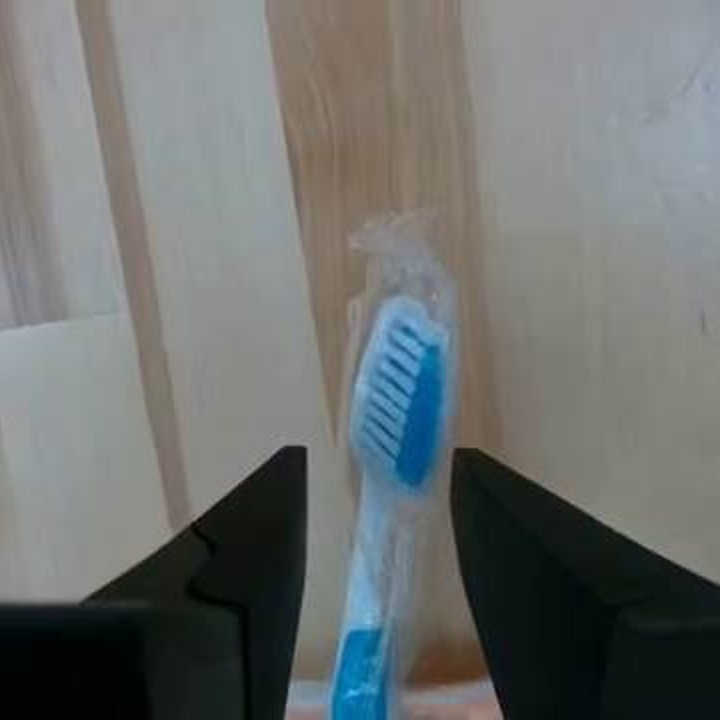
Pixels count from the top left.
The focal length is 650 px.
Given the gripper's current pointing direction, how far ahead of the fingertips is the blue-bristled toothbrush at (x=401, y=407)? 22 mm
